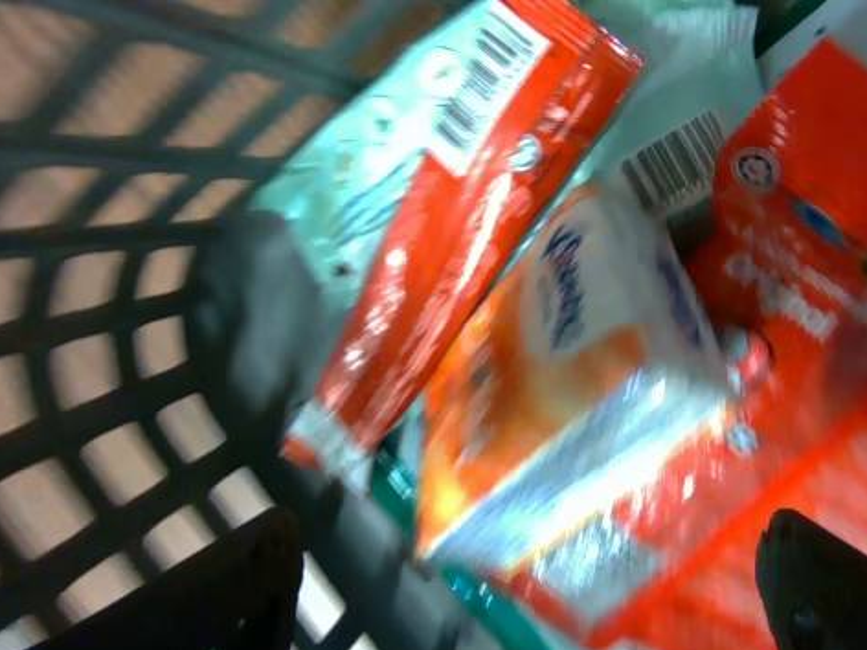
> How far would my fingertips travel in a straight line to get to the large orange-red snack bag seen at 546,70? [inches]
The distance from the fingertips to the large orange-red snack bag seen at 546,70 is 3.4 inches.
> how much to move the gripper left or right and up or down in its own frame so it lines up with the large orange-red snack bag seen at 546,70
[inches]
To center the large orange-red snack bag seen at 546,70 on the tool axis, the gripper moves 0.2 inches to the right and 2.6 inches up.
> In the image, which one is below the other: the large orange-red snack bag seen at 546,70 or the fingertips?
The fingertips appear below the large orange-red snack bag seen at 546,70 in the image.
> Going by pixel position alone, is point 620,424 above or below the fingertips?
In the photo, point 620,424 is above the fingertips.
